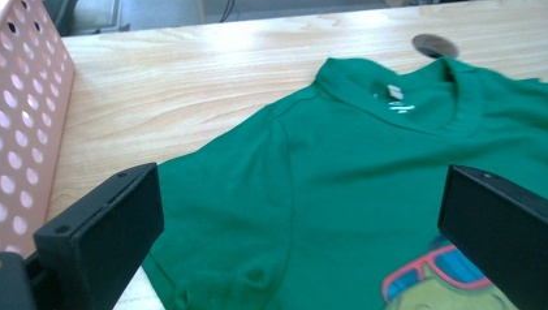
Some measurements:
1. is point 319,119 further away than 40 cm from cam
No.
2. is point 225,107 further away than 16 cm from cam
Yes.
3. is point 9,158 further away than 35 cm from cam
No.
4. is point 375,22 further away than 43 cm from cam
No.
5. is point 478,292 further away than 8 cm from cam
Yes.
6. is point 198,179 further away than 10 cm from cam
Yes.
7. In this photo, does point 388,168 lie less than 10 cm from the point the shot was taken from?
No.
